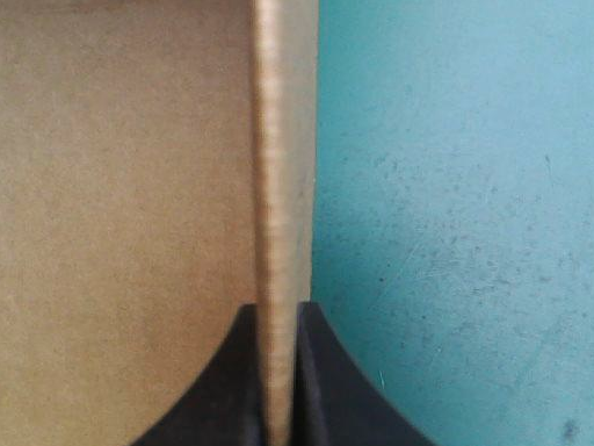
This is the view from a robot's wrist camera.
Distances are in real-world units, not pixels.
### What's the spatial distance between the spot at pixel <198, 306> and the spot at pixel <9, 423>?
about 3 inches

### What's the spatial distance between the spot at pixel <168, 331> and the spot at pixel <566, 85>?
about 11 inches

### What's the spatial distance between the spot at pixel <325, 92> and the spot at pixel <85, 54>?
about 9 inches

### At what distance from the camera does the spot at pixel <198, 306> appear?
about 7 inches

### From where the camera stands, is the spot at pixel <85, 54> or the spot at pixel <566, 85> closer?
the spot at pixel <85, 54>

### Which one's further back, the spot at pixel <325, 92> or the spot at pixel <168, 331>?
the spot at pixel <325, 92>

### Is the spot at pixel <214, 132> less than 5 inches from the camera?
no

